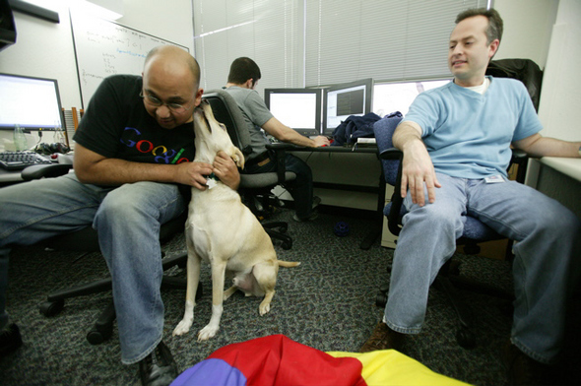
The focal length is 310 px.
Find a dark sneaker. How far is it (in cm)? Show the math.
Location: (383, 339)
Edges: (359, 349), (404, 334)
Size in the image = sqrt((404 - 359)^2 + (349 - 334)^2) = 47 px
Physical size: about 14.7 cm
Distance from the camera = focal length * physical size / size in the image = 310 * 14.7 / 47 = 97.0 cm
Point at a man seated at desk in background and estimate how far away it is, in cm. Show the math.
Location: (277, 130)
Edges: (233, 61), (314, 217)
Size in the image = sqrt((314 - 233)^2 + (217 - 61)^2) = 176 px
Physical size: about 105.3 cm
Distance from the camera = focal length * physical size / size in the image = 310 * 105.3 / 176 = 185.5 cm
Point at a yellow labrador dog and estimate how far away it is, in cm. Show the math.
Location: (225, 235)
Edges: (207, 101), (215, 334)
Size in the image = sqrt((215 - 207)^2 + (334 - 101)^2) = 233 px
Physical size: about 82.8 cm
Distance from the camera = focal length * physical size / size in the image = 310 * 82.8 / 233 = 110.2 cm
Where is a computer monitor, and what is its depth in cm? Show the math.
Location: (296, 108)
Edges: (264, 91), (320, 121)
Size in the image = sqrt((320 - 264)^2 + (121 - 91)^2) = 64 px
Physical size: about 48.6 cm
Distance from the camera = focal length * physical size / size in the image = 310 * 48.6 / 64 = 235.4 cm
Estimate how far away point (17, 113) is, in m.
1.685
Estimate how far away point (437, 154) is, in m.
1.175
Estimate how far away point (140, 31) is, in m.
2.573
